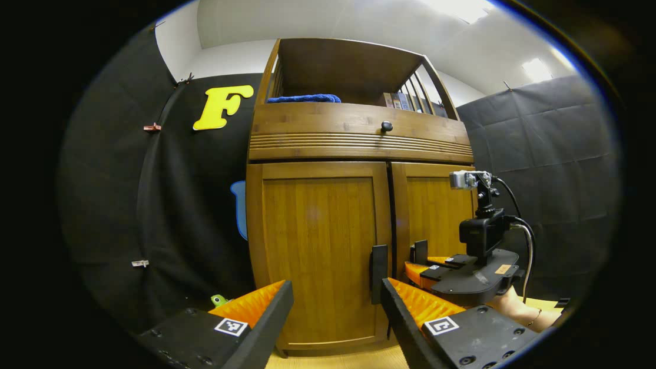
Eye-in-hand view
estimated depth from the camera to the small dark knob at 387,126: 378 mm
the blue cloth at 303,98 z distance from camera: 438 mm
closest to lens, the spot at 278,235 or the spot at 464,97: The spot at 278,235
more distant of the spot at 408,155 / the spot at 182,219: The spot at 182,219
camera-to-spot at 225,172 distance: 754 mm
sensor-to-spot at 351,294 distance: 332 mm
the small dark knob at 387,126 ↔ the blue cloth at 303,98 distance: 227 mm
